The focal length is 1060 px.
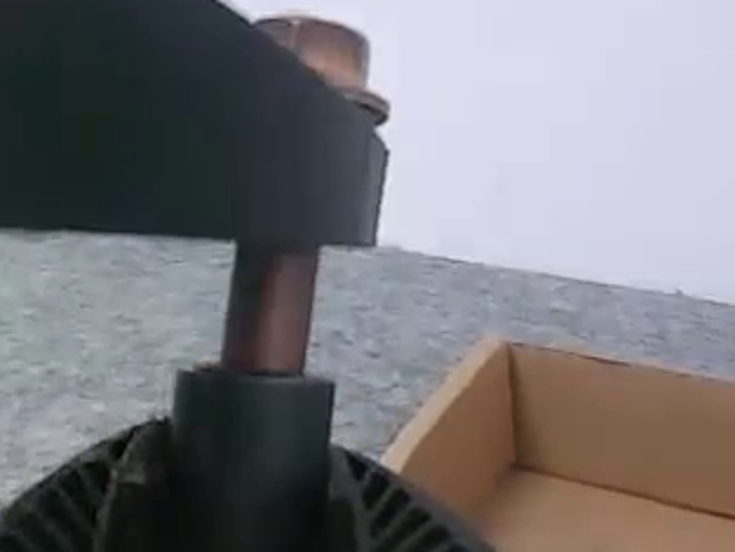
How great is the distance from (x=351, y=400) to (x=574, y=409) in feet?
0.264

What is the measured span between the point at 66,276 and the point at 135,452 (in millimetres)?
335

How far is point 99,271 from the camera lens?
1.444ft

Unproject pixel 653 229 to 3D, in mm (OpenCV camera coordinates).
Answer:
(112, -19, 428)

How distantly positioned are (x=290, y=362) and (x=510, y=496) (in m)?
0.181

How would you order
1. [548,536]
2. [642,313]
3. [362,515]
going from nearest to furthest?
[362,515], [548,536], [642,313]

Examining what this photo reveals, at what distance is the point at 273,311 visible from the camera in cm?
12.0

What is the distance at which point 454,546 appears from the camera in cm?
10.4

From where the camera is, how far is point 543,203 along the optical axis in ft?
1.456

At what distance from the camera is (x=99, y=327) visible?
1.283 feet

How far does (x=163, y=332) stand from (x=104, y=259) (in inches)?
3.26

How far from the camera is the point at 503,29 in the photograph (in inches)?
16.74

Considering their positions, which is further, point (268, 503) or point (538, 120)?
point (538, 120)

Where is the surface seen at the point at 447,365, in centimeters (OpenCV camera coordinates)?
(2.7, 3.0, 36.9)

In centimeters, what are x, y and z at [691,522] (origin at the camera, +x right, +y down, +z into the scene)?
(8.1, 6.2, 28.1)

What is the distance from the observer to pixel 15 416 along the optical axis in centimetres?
33.1

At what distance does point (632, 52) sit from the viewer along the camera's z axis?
1.344 ft

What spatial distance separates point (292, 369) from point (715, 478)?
0.188 metres

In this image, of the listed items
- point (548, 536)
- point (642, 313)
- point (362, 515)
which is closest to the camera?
point (362, 515)

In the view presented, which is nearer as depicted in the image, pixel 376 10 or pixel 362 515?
pixel 362 515

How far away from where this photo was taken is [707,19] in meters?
0.396

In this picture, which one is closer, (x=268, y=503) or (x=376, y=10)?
(x=268, y=503)

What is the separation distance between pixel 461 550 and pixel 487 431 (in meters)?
0.182
